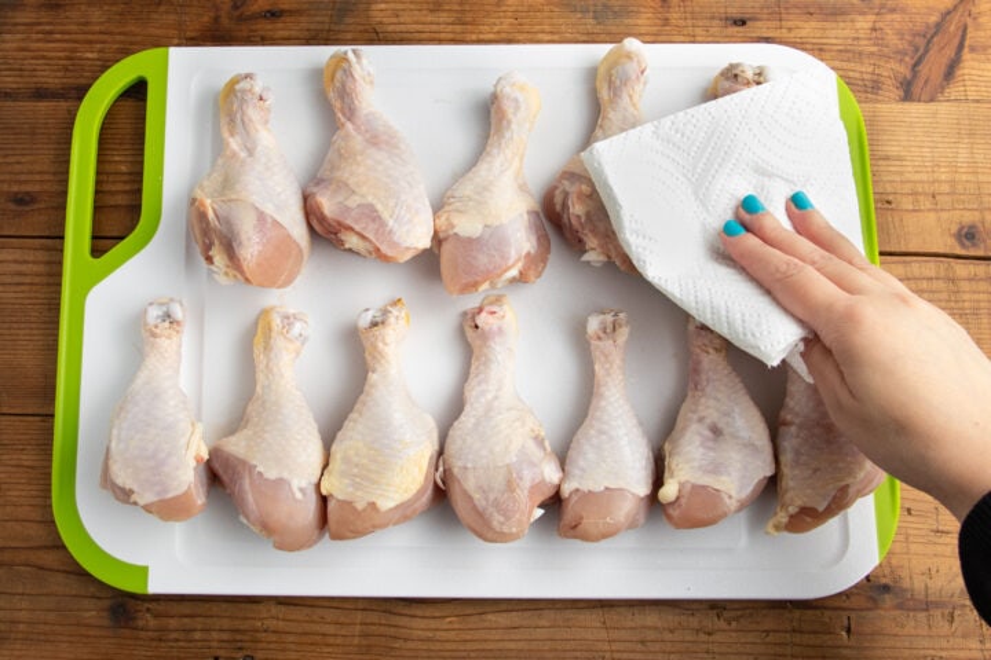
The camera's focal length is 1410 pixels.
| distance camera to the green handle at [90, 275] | 0.745 m |
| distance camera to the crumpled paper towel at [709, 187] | 0.703 m |
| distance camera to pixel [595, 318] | 0.729 m |
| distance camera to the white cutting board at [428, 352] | 0.741 m |
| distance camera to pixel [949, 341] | 0.636 m |
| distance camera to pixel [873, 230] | 0.750 m |
